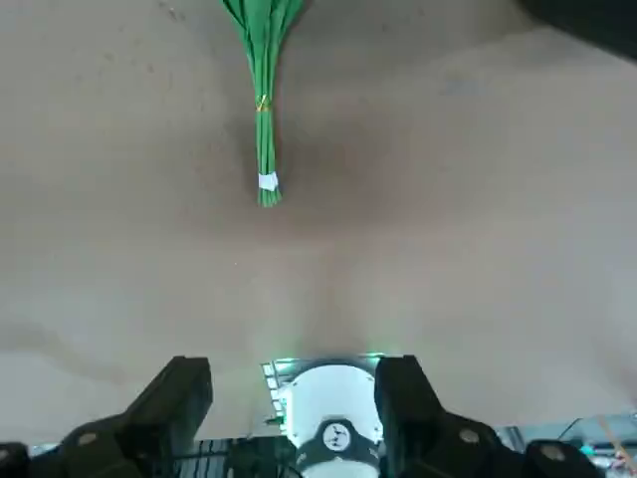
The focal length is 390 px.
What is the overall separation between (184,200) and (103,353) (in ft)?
1.083

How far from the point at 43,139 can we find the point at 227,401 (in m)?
0.509

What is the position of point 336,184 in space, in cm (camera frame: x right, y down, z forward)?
(1.6, -6.2, 40.9)

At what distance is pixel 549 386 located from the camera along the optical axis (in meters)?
0.689

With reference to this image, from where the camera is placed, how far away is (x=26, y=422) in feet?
2.343

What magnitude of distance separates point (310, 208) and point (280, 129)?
0.313ft

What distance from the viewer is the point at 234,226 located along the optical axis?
440 millimetres

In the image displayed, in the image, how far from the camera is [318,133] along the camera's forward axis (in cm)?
37.2

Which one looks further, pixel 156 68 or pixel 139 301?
pixel 139 301

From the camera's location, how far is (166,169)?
392 mm

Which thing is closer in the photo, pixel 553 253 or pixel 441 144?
pixel 441 144

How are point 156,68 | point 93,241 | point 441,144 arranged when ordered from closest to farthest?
point 156,68
point 441,144
point 93,241

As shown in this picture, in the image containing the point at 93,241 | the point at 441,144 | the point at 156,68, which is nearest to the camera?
the point at 156,68

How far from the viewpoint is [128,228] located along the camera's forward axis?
438 mm

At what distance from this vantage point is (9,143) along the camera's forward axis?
369 mm

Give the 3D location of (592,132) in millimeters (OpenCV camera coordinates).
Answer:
(268, -109, 377)

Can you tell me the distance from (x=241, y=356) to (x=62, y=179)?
13.66 inches

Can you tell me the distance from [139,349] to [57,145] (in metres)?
0.331

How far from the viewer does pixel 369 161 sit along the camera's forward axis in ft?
1.288

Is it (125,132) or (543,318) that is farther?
(543,318)

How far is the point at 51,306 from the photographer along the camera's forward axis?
51.6 centimetres

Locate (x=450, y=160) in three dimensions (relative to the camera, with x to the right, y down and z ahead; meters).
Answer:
(0.132, -0.084, 0.394)

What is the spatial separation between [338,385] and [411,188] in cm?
32.5
